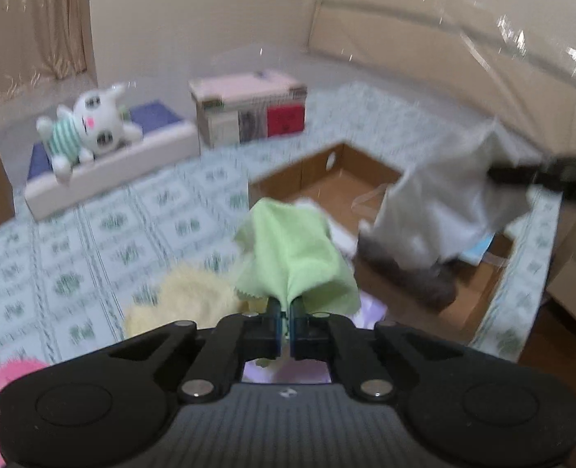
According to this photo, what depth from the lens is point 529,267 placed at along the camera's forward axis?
404 mm

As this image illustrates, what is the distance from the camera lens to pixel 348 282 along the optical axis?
14.9cm

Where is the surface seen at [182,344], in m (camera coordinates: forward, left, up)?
(0.081, 0.030, -0.032)

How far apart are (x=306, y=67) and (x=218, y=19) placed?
0.507m

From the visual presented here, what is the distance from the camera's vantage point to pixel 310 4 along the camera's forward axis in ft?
4.576

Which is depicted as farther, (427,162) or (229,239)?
(229,239)

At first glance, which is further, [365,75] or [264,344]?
[365,75]

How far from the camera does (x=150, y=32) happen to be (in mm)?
1014

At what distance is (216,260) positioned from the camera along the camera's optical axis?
0.387 m

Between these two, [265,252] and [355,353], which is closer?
[355,353]

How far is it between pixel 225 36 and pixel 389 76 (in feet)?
2.682

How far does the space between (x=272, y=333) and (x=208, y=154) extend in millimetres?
533

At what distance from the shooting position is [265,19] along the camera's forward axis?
4.308 ft

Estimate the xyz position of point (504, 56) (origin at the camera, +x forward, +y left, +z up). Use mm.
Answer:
(832, -870, 702)

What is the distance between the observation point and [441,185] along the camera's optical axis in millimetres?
199

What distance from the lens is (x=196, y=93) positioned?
57.4 cm

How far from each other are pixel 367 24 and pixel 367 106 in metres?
0.793
